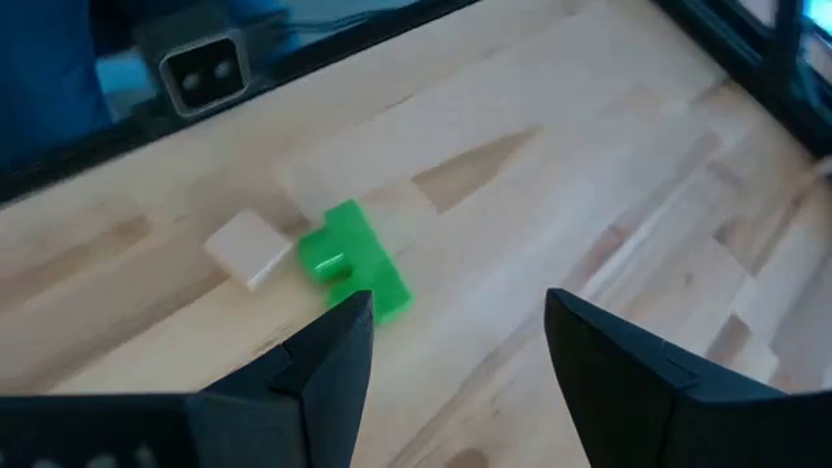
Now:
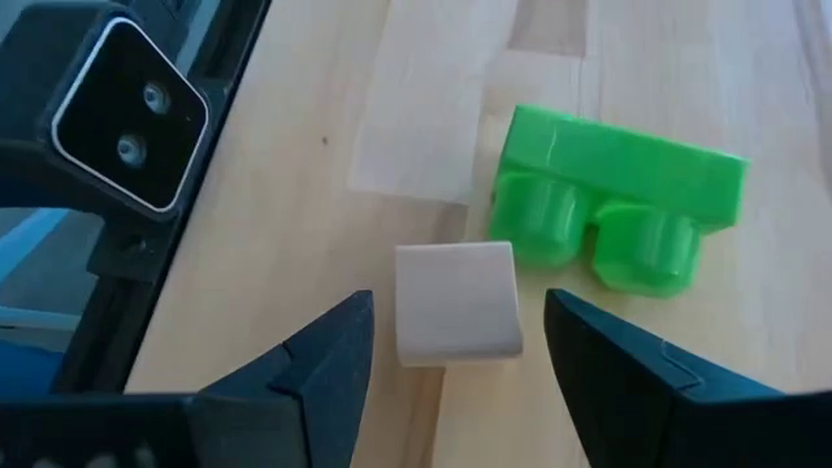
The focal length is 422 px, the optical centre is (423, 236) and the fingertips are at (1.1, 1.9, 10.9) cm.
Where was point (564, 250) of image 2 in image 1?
[315, 274]
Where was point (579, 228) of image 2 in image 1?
[333, 271]
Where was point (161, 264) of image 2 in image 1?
[160, 133]
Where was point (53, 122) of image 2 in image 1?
[167, 56]
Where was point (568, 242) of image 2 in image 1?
[319, 273]
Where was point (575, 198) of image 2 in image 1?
[340, 258]
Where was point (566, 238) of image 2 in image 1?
[318, 270]
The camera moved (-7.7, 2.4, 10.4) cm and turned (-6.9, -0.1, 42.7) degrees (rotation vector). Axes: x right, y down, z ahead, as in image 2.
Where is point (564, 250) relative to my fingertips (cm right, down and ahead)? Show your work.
Match in image 1: (315, 274)
Lens distortion: small
Corrected for the turn = (315, 274) rotated by (6.9, 0.1, -42.7) degrees = (353, 290)
Parallax in x = 353 − 564 = -211 px
Pixels from centre = 353 − 423 = -70 px
Depth = (focal length × move right − pixels from centre × move ahead) ÷ parallax = (422 × (-7.7) − (-70) × 10.4) ÷ (-211) = (-3249.4 − (-728)) ÷ (-211) = -2521.4 ÷ (-211) = 11.9 cm
Right of the camera = (x − centre x) × depth ÷ focal length = (564 − 423) × 11.9 ÷ 422 = 4.0 cm
Down from the camera = (y − centre y) × depth ÷ focal length = (250 − 236) × 11.9 ÷ 422 = 0.4 cm
Offset = (right, down, depth) − fingertips = (4.0, 0.4, 11.9) − (1.1, 1.9, 10.9) = (2.9, -1.5, 1.0) cm
Would closing now pinch that exact spot? maybe
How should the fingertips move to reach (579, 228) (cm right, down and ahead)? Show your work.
Match in image 1: (333, 271)
Lens distortion: small
Corrected for the turn = (333, 271) rotated by (6.9, 0.1, -42.7) degrees = (364, 276)
Parallax in x = 364 − 579 = -215 px
Pixels from centre = 364 − 423 = -59 px
Depth = (focal length × move right − pixels from centre × move ahead) ÷ parallax = (422 × (-7.7) − (-59) × 10.4) ÷ (-215) = (-3249.4 − (-613.6)) ÷ (-215) = -2635.8 ÷ (-215) = 12.3 cm
Right of the camera = (x − centre x) × depth ÷ focal length = (579 − 423) × 12.3 ÷ 422 = 4.5 cm
Down from the camera = (y − centre y) × depth ÷ focal length = (228 − 236) × 12.3 ÷ 422 = -0.2 cm
Offset = (right, down, depth) − fingertips = (4.5, -0.2, 12.3) − (1.1, 1.9, 10.9) = (3.4, -2.1, 1.4) cm
Would closing now pinch that exact spot? no
